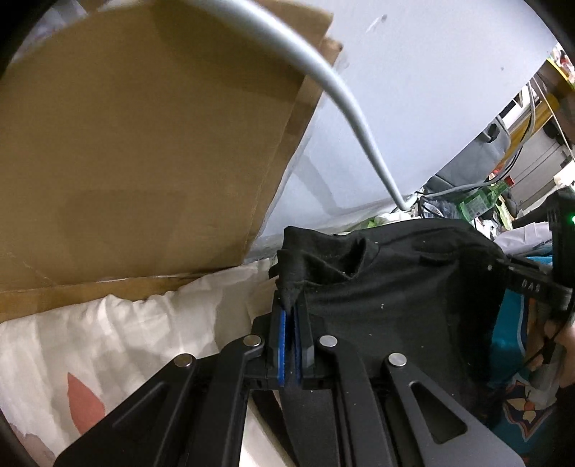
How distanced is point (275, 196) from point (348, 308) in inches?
4.00

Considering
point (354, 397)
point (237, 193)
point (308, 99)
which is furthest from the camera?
point (237, 193)

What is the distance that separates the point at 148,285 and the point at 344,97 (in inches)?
7.92

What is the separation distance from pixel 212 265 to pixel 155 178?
0.403 feet

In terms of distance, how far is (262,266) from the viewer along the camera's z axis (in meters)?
0.21

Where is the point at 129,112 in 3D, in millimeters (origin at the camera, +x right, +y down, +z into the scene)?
(-51, -42, 49)

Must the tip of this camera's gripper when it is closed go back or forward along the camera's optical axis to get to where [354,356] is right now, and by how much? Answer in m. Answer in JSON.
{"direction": "back", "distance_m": 0.065}

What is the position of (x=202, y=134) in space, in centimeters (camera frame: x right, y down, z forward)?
(-3.1, -3.9, 7.1)

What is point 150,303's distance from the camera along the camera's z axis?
6.29 inches

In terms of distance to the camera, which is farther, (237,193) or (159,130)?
(237,193)

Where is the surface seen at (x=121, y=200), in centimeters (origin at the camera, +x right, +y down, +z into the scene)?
(-8.0, -1.9, 8.4)

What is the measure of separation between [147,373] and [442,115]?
30.0 cm

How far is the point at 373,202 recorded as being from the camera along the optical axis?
8.34 inches

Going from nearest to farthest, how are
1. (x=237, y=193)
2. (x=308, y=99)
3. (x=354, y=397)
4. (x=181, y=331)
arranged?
(x=354, y=397) < (x=308, y=99) < (x=237, y=193) < (x=181, y=331)

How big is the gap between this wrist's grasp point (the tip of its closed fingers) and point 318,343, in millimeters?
56

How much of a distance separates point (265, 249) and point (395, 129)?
0.501 feet

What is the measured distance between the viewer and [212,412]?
0.04 metres

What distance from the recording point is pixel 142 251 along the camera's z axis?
0.13m

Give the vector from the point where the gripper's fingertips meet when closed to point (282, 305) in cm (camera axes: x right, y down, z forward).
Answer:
(-0.2, -0.4, -2.8)

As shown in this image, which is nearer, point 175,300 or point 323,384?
point 323,384

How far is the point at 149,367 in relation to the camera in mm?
135

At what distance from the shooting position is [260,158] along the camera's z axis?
0.309 ft

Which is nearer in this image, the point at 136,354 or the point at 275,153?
the point at 275,153

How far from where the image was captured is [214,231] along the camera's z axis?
0.463ft

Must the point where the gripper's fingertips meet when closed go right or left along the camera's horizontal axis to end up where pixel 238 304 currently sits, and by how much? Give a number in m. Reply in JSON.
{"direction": "left", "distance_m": 0.043}

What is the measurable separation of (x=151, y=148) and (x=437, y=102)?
0.15 meters

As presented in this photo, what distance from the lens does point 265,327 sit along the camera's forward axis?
0.09 m
